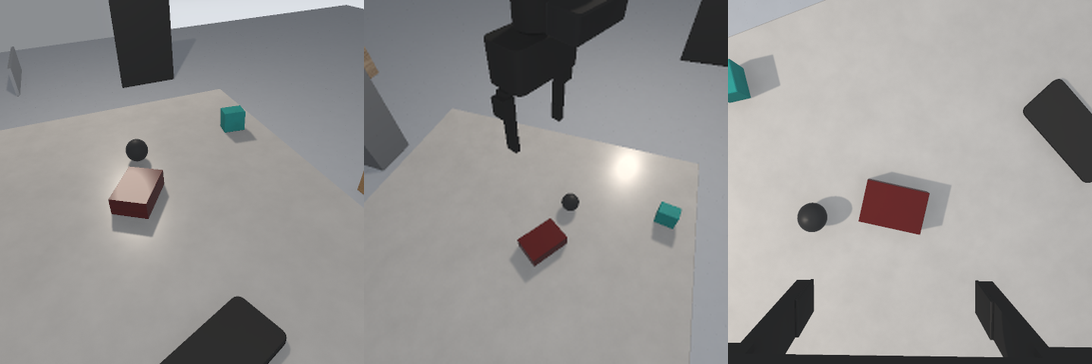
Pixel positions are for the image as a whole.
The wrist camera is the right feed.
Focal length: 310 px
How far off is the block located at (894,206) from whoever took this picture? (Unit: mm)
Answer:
442
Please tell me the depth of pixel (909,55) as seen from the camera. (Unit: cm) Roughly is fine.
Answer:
46
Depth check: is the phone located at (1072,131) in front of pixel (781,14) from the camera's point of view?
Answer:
Yep.
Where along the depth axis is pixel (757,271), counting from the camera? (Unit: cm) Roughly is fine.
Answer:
46
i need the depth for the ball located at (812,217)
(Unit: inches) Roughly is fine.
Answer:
17
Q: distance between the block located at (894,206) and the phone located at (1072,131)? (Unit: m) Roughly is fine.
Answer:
0.29
